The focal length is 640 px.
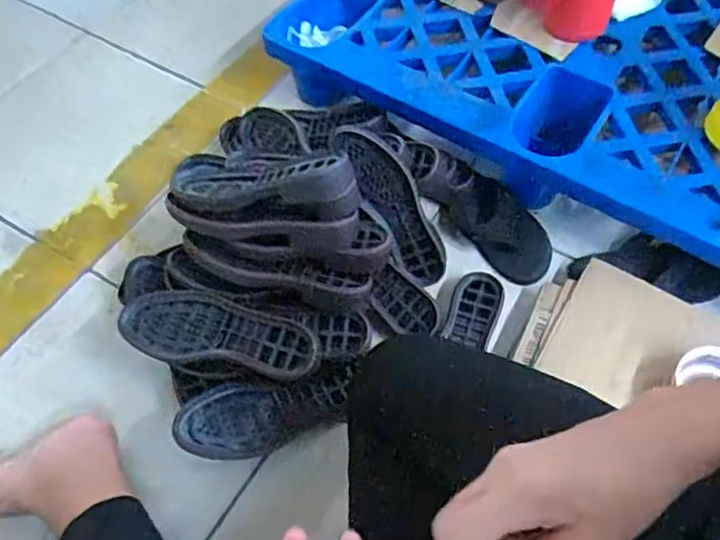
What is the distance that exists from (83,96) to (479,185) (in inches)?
30.03

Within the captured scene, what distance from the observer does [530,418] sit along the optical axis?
612 mm

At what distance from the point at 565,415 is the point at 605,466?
298 millimetres

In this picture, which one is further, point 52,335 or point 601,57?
point 601,57

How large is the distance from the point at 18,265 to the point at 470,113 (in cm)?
72.9

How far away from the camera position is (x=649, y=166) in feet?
2.972

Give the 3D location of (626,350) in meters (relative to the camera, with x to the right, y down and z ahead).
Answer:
(0.363, 0.110, 0.846)

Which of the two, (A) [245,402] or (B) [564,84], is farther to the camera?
(B) [564,84]

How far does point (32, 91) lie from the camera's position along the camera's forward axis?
1.193m

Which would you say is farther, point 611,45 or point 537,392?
point 611,45

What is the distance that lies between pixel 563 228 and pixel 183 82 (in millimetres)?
755

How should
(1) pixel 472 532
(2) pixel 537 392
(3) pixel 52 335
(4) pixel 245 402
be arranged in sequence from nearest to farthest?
1. (1) pixel 472 532
2. (2) pixel 537 392
3. (4) pixel 245 402
4. (3) pixel 52 335

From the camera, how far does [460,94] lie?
0.982 metres

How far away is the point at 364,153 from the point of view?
88.8 cm

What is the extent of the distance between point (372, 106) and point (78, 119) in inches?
22.48

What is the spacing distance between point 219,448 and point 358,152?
0.428 m

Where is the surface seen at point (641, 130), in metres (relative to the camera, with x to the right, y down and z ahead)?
(0.431, -0.213, 0.949)

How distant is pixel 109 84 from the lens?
1.238 m

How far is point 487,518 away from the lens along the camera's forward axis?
307 millimetres

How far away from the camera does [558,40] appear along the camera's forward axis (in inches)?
40.68

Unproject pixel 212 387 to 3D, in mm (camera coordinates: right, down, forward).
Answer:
(-184, 148, 812)

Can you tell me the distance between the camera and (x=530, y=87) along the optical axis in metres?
0.963

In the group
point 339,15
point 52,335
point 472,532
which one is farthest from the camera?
point 339,15
